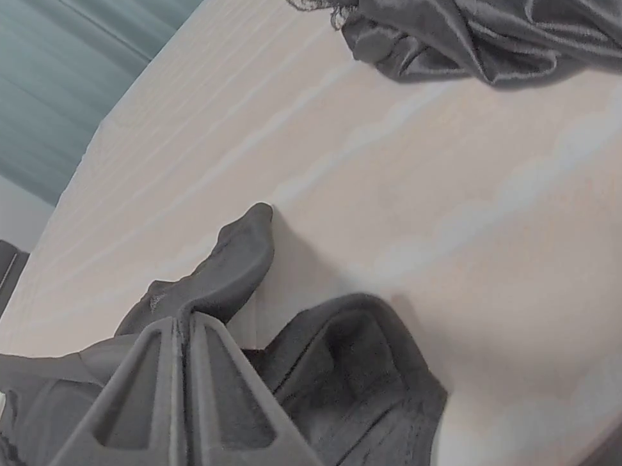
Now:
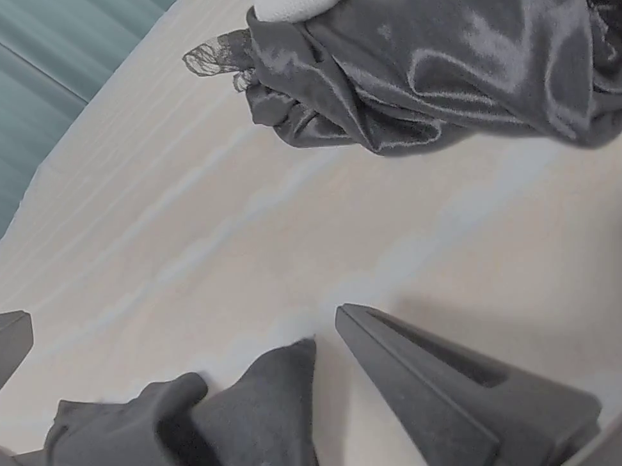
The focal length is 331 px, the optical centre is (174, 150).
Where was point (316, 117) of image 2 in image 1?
[424, 52]
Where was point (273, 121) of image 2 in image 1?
[376, 57]
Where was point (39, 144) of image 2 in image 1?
[101, 102]
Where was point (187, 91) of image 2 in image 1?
[268, 36]
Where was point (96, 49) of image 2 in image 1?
[160, 8]
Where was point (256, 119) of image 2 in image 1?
[357, 56]
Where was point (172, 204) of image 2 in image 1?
[260, 146]
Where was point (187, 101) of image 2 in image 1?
[270, 48]
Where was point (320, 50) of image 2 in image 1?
out of view
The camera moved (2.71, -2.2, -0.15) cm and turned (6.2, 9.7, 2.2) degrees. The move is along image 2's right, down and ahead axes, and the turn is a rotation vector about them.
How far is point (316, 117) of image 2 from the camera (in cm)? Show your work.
Same point in image 1: (424, 52)
Lens distortion: too large to triangulate
Depth by eye ≈ 17.9 cm
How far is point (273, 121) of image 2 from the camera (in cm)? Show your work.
Same point in image 1: (376, 57)
Lens distortion: too large to triangulate
Depth by eye ≈ 20.9 cm
